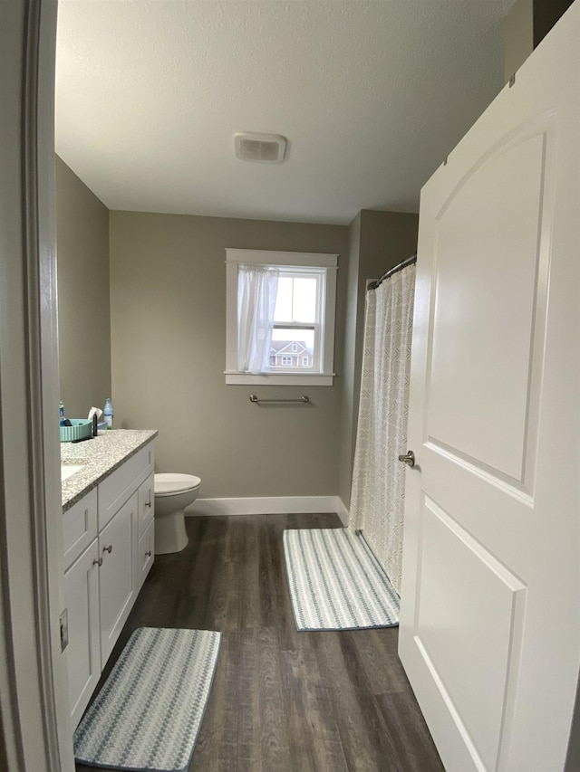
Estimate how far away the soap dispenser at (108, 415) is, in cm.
255.7
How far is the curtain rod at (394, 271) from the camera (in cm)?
206.8
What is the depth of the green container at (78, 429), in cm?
187.3
